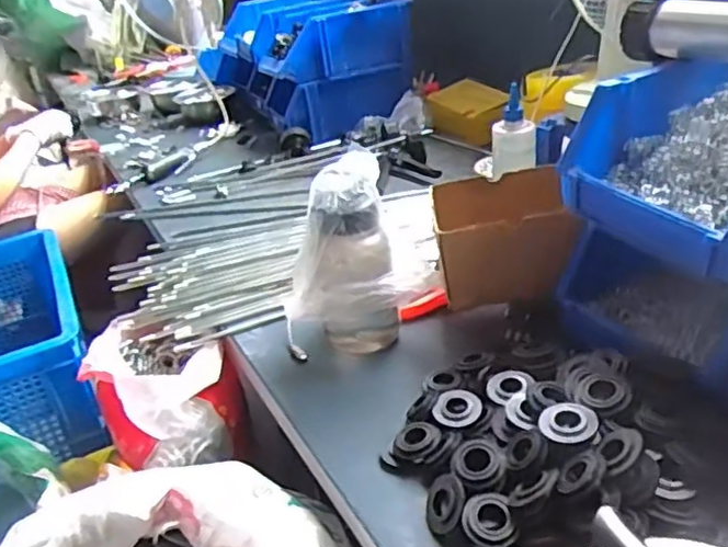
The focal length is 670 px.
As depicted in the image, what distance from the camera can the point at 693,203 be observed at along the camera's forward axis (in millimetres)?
565

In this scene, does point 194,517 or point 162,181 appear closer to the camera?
point 194,517

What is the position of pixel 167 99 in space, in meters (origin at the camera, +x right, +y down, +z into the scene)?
(-0.651, -0.577, 2.192)

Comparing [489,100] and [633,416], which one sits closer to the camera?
[633,416]

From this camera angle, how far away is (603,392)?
581mm

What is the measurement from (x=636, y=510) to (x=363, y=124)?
1.258m

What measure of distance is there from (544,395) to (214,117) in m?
1.558

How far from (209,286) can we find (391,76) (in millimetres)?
830

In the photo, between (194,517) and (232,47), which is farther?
(232,47)

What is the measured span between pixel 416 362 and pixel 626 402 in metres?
0.267

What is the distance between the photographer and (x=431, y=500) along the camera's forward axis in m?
0.581

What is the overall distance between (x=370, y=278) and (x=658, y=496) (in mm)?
373

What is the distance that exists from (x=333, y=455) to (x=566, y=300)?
0.978 feet

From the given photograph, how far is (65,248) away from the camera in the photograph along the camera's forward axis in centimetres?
149.7

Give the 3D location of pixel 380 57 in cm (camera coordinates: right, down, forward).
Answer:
(4.1, -51.5, 158.2)

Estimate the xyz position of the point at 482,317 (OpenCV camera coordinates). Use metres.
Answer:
(0.149, 0.055, 0.837)

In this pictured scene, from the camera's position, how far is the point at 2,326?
1.578m

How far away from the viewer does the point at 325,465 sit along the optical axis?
2.159 feet

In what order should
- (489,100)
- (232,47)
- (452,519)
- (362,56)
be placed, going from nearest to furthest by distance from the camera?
(452,519) → (489,100) → (362,56) → (232,47)

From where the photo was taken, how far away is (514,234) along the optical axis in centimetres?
74.1

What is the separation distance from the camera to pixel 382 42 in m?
1.576

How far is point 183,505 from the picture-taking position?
0.574m

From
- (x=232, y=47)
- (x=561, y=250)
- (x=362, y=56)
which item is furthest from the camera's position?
(x=232, y=47)
